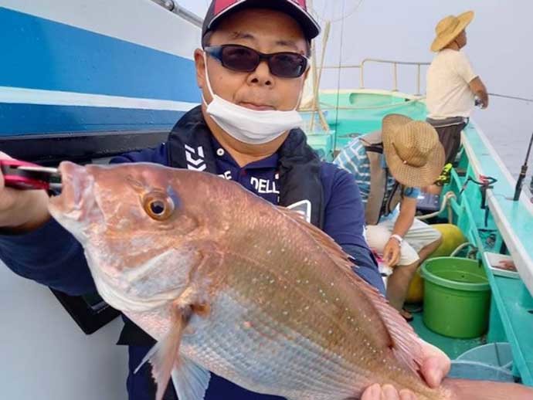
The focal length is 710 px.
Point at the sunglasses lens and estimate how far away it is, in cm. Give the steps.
Position in the image: (239, 58)
Opposite edges: (222, 54), (258, 62)
Apparent size = sqrt((258 - 222)^2 + (62 - 54)^2) = 37 px
True size ≈ 5.3 cm
Depth = focal length * true size / apparent size = 710 * 5.3 / 37 = 101.7 cm
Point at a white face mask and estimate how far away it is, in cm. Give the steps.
Position in the image: (249, 119)
Opposite edges: (201, 99), (299, 126)
Apparent size = sqrt((299 - 201)^2 + (126 - 99)^2) = 102 px
True size ≈ 14.7 cm
Depth = focal length * true size / apparent size = 710 * 14.7 / 102 = 102.3 cm
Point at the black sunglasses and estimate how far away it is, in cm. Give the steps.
Position in the image: (256, 57)
Opposite edges: (205, 52), (307, 67)
Apparent size = sqrt((307 - 205)^2 + (67 - 52)^2) = 103 px
True size ≈ 14.7 cm
Depth = focal length * true size / apparent size = 710 * 14.7 / 103 = 101.3 cm
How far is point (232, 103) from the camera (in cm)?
104.0
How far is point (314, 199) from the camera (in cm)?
103.4
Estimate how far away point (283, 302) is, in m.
0.86
